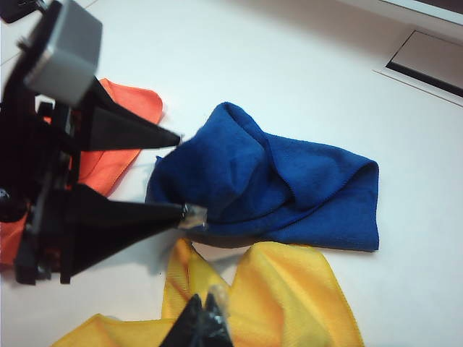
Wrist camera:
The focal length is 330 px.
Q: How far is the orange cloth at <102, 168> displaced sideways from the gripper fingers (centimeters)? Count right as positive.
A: -15.8
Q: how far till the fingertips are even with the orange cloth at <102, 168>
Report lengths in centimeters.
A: 27.8
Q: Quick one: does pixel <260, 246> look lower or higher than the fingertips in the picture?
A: higher
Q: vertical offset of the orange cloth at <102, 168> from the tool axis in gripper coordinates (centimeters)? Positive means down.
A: 12.2
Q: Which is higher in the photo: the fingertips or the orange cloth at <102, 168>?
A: the orange cloth at <102, 168>
